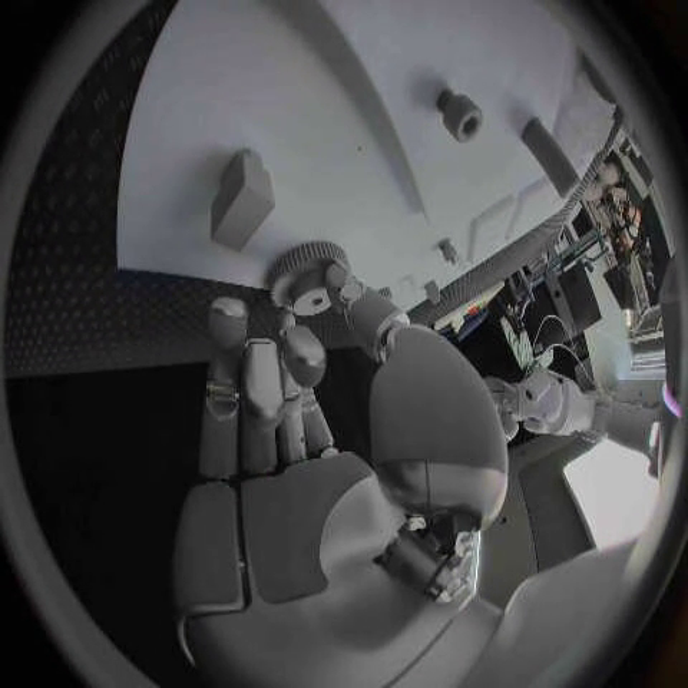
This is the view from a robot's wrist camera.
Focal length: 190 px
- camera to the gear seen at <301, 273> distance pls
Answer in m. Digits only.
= 0.117
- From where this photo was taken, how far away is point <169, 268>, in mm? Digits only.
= 78
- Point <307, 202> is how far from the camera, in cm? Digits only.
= 8.7
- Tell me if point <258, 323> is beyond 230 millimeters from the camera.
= no
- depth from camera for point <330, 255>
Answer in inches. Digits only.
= 4.5
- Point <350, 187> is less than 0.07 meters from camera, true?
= no
